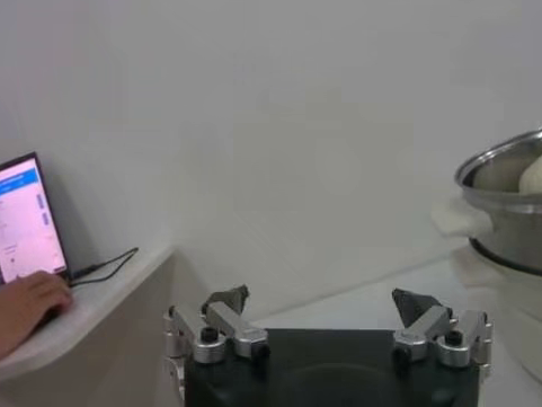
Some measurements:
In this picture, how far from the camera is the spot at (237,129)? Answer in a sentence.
The image puts the spot at (237,129) at a depth of 27.0 inches.
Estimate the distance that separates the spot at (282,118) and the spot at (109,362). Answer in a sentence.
A string stretched from the spot at (282,118) to the spot at (109,362) would measure 25.0 inches.
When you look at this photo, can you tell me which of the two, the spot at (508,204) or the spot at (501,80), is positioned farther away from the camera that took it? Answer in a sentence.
Seen from the camera, of the spot at (508,204) and the spot at (501,80) the further one is the spot at (501,80).
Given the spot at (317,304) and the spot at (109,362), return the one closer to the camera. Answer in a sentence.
Measured from the camera, the closer of the spot at (317,304) and the spot at (109,362) is the spot at (317,304).
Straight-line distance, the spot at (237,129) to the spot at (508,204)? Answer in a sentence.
The real-world distance between the spot at (237,129) and the spot at (508,204) is approximately 19.2 inches.
